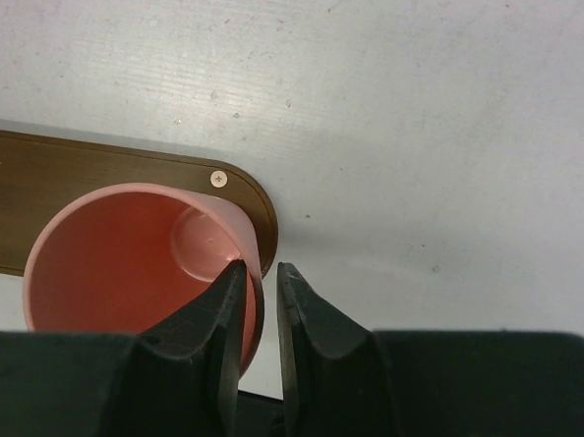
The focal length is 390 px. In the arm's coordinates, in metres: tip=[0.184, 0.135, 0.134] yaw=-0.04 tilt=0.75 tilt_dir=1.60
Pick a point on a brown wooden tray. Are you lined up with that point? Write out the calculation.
Brown wooden tray: at (15, 178)
Where the gripper would land if it went straight down: (273, 228)
Offset right in the image ≈ -0.178 m
Offset up in the image ≈ 0.033 m
Image right, in the arm's axes = (cos(yaw), sin(yaw)) = (cos(-0.04), sin(-0.04)) = (0.999, -0.040)
Image up, in the arm's axes = (-sin(yaw), cos(yaw)) = (0.040, 0.999)
Move = offset right × image right + offset up × image up = -0.178 × (0.999, -0.040) + 0.033 × (0.040, 0.999) = (-0.177, 0.040) m
Target = tip + move = (0.184, 0.135) + (-0.177, 0.040) = (0.007, 0.175) m
Distance to move = √((-0.177)² + 0.040²) = 0.181 m
Lined up (within 0.02 m)? 0.181 ≥ 0.02, so no
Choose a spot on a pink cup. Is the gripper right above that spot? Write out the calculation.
Pink cup: at (133, 250)
Where the gripper would land if it went straight down: (273, 228)
Offset right in the image ≈ -0.070 m
Offset up in the image ≈ -0.004 m
Image right, in the arm's axes = (cos(yaw), sin(yaw)) = (cos(-0.04), sin(-0.04)) = (0.999, -0.040)
Image up, in the arm's axes = (-sin(yaw), cos(yaw)) = (0.040, 0.999)
Move = offset right × image right + offset up × image up = -0.070 × (0.999, -0.040) + (-0.004) × (0.040, 0.999) = (-0.070, -0.001) m
Target = tip + move = (0.184, 0.135) + (-0.070, -0.001) = (0.114, 0.134) m
Distance to move = √((-0.070)² + (-0.001)²) = 0.070 m
Lined up (within 0.02 m)? 0.070 ≥ 0.02, so no
